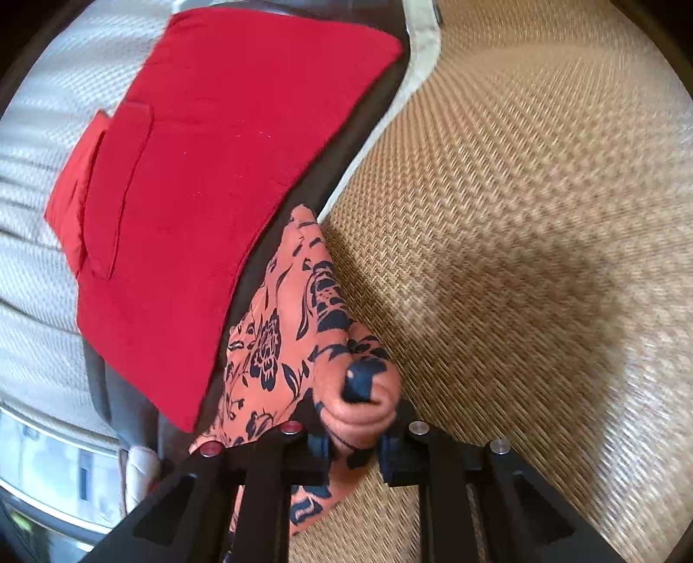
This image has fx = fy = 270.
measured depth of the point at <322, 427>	8.4cm
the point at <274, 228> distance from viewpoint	35.4cm
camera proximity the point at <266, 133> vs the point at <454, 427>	the point at <454, 427>
